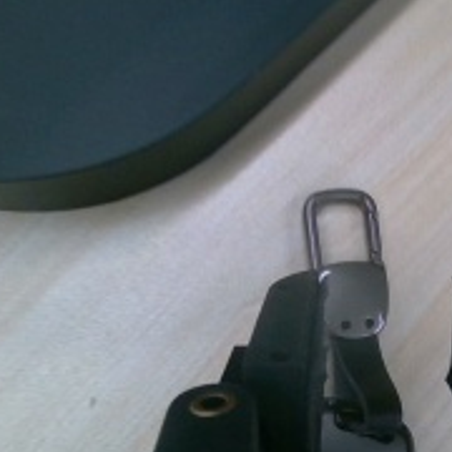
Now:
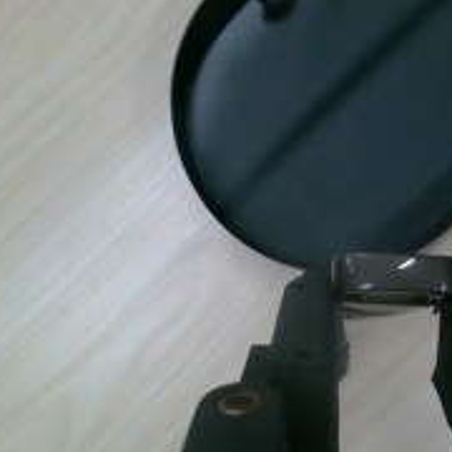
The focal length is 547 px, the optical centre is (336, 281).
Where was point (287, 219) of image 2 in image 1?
out of view
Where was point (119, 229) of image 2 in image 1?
out of view
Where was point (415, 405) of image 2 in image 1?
out of view
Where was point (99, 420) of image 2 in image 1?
out of view
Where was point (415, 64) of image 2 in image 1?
out of view
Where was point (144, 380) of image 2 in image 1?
out of view
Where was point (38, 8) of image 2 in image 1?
out of view
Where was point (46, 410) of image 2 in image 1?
out of view
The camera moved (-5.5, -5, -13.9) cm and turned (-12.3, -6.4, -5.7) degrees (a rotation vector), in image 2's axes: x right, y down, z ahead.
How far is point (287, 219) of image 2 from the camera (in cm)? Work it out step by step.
Match in image 1: out of view, so can't triangulate
Estimated depth ≈ 28.1 cm
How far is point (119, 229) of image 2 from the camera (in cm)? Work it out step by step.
Match in image 1: out of view, so can't triangulate
Estimated depth ≈ 27.6 cm
